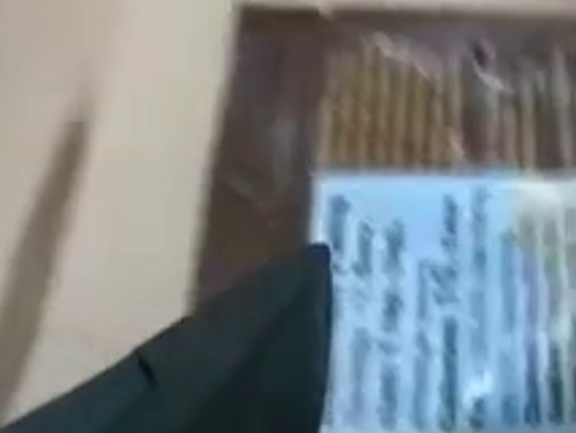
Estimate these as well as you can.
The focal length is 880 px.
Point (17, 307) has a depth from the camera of 5.3 inches.
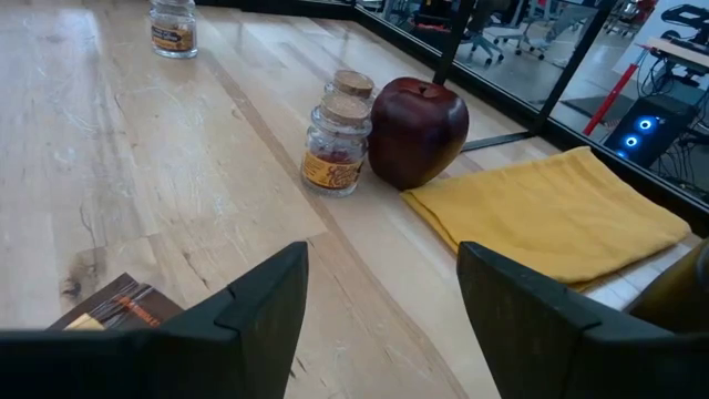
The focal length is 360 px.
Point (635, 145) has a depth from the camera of 86.9 inches.
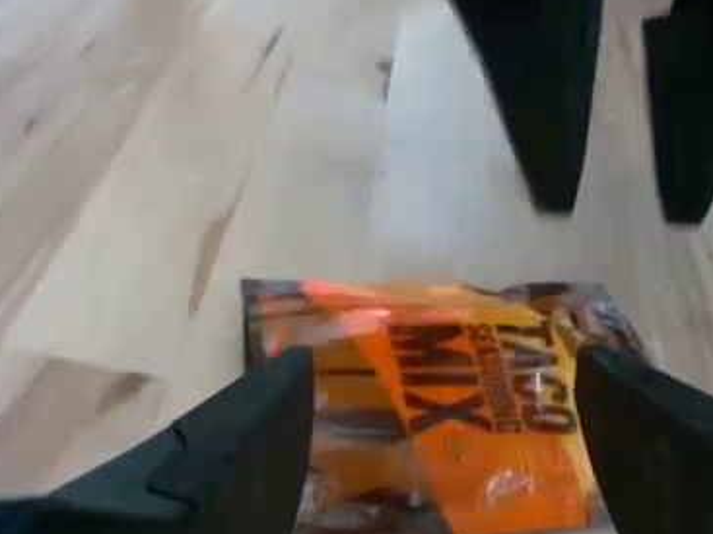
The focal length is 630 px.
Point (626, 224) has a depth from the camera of 9.4 inches.
